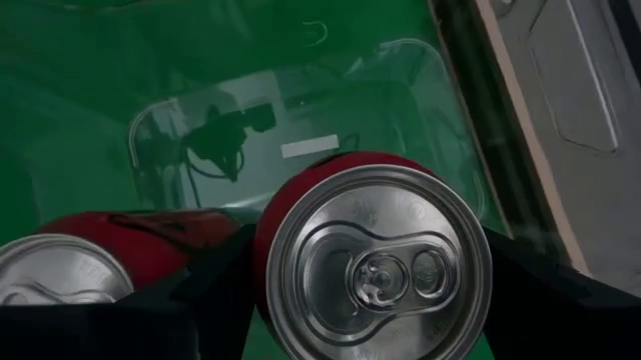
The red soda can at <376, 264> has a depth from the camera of 7.5 centimetres.
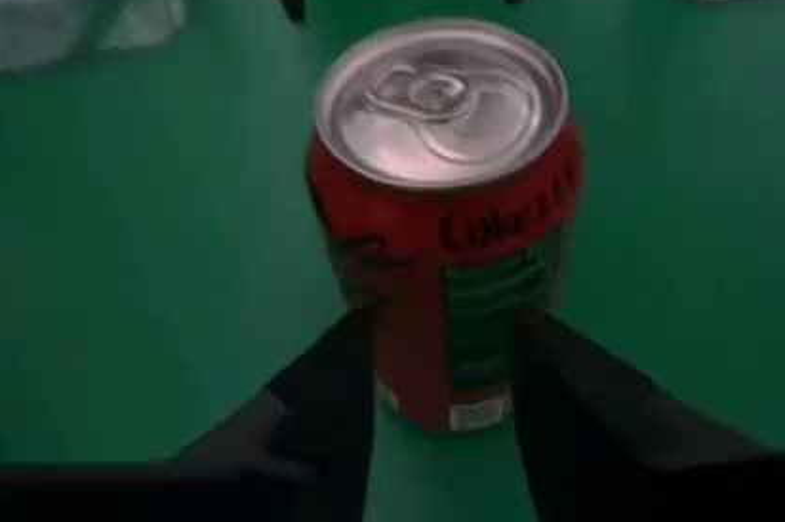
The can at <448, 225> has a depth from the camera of 12.5 centimetres.
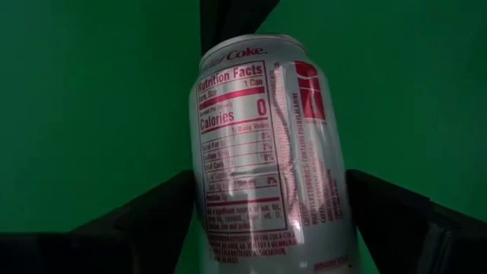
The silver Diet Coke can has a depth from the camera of 8.3 centimetres.
